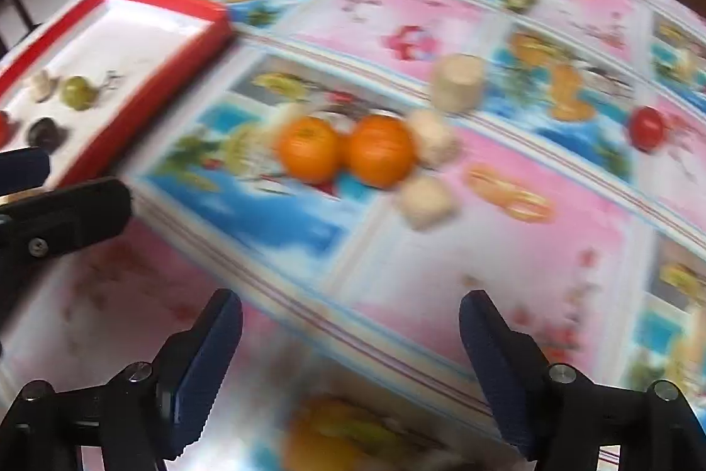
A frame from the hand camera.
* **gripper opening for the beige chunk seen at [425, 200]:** 2.5 centimetres
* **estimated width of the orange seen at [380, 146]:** 3.3 centimetres
